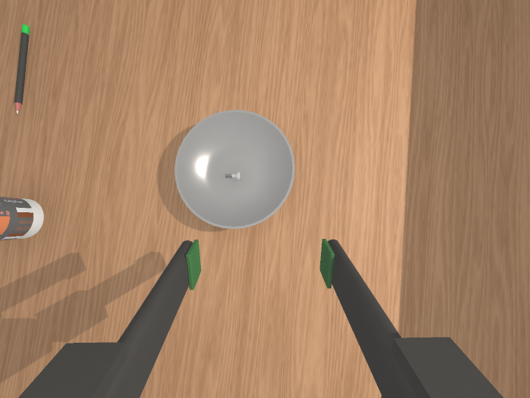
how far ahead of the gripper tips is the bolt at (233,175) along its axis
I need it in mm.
About 191 millimetres.
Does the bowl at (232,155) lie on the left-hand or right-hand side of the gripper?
It's left for the bowl at (232,155).
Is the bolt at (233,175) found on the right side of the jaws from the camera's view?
No.
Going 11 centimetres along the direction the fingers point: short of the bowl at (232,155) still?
Yes.
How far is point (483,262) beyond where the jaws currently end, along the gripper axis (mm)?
I'd say 137 millimetres.
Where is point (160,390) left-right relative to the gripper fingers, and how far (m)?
Probably 0.137 metres left.
